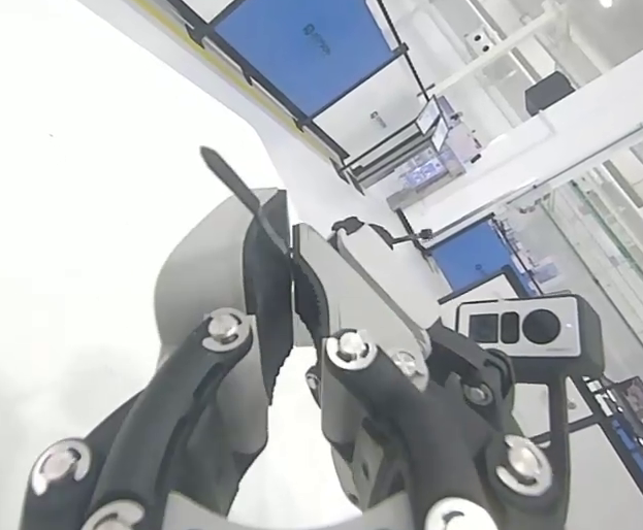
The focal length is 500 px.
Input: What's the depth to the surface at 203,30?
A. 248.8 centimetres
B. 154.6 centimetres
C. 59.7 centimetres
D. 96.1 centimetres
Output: A. 248.8 centimetres
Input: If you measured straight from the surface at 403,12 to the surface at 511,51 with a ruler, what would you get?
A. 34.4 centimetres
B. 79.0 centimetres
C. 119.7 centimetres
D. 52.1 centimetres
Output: C. 119.7 centimetres
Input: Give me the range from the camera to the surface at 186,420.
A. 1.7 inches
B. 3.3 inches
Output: B. 3.3 inches
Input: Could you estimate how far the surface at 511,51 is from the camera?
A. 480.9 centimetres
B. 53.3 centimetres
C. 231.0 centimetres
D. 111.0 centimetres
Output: A. 480.9 centimetres
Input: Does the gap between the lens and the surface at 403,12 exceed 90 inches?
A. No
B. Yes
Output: B. Yes
